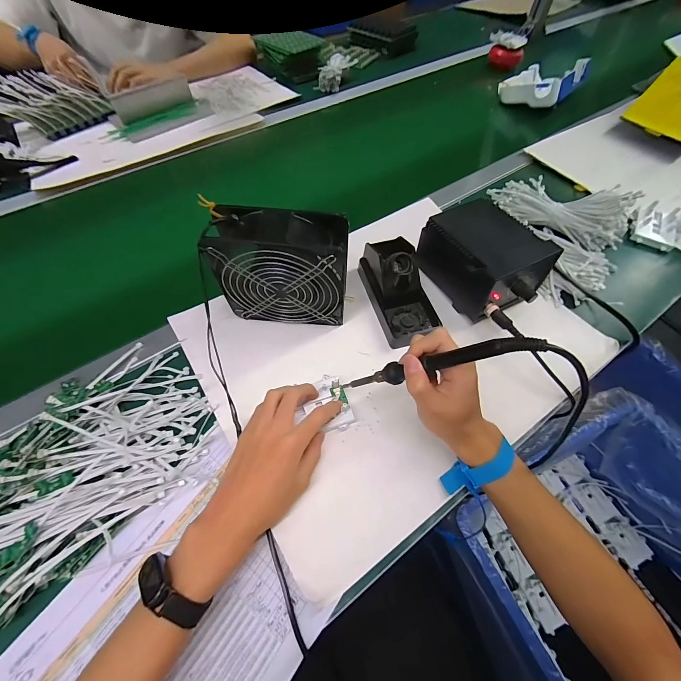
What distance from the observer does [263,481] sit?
27.0 centimetres

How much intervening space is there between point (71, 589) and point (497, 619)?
0.49 meters

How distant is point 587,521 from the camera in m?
0.62

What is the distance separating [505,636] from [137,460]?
19.69 inches

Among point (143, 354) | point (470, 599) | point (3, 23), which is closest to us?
point (143, 354)

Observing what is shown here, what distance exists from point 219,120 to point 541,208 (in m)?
0.68

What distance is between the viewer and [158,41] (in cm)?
83.0

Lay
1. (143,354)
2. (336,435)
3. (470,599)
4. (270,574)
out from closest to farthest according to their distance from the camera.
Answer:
(270,574)
(336,435)
(143,354)
(470,599)

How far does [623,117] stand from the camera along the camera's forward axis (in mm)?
649

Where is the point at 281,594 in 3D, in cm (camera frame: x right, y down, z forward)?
(-5.4, 23.1, 28.0)

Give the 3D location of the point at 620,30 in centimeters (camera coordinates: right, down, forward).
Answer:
(111.8, -123.8, 122.6)

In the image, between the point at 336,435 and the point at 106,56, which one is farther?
the point at 106,56

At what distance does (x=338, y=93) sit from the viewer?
745mm

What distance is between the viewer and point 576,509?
2.067 ft

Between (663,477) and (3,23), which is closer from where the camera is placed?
(663,477)

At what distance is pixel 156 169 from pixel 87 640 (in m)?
0.86

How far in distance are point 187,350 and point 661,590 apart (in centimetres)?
91.7

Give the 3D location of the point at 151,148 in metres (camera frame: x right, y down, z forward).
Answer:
(-0.397, -0.404, 0.646)

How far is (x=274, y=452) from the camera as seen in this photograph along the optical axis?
279mm

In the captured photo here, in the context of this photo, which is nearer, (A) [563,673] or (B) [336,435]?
(B) [336,435]

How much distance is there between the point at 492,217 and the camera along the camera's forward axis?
0.42 meters

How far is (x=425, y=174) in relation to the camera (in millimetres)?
1013

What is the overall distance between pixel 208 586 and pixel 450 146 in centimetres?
115.9
